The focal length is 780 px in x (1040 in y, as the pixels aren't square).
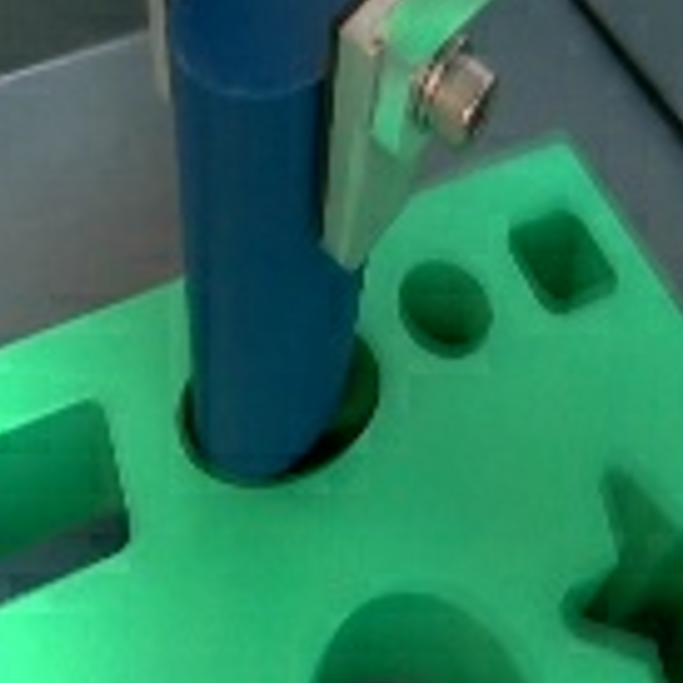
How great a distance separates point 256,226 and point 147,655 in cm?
8.4

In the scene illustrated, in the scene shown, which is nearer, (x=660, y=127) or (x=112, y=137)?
(x=112, y=137)

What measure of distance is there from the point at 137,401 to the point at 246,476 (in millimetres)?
33

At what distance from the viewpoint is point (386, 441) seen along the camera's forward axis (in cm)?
20.5

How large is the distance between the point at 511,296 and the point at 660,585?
70 millimetres

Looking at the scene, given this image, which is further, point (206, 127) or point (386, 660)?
point (386, 660)

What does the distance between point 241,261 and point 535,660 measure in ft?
0.328

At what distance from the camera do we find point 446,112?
0.360ft

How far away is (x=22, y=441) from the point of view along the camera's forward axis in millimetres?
198

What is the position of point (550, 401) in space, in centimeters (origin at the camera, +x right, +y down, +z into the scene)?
(5.5, 1.2, 21.7)

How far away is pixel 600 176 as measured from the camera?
0.329 metres

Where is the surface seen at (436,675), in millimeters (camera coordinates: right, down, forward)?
(24, 66, 213)

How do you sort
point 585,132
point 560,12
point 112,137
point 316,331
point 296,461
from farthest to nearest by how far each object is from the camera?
point 560,12 > point 585,132 > point 112,137 > point 296,461 > point 316,331

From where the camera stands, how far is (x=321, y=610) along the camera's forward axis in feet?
0.602

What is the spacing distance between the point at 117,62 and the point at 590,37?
0.216 m

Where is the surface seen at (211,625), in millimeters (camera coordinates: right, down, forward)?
(-30, 49, 178)

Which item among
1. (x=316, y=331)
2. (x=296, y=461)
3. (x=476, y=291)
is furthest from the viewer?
(x=476, y=291)

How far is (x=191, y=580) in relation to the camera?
0.182 meters

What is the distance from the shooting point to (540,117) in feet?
1.120

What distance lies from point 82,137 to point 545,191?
18.2cm

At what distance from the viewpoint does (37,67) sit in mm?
324

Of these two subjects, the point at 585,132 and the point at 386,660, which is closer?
the point at 386,660

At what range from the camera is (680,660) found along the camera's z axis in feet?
0.739
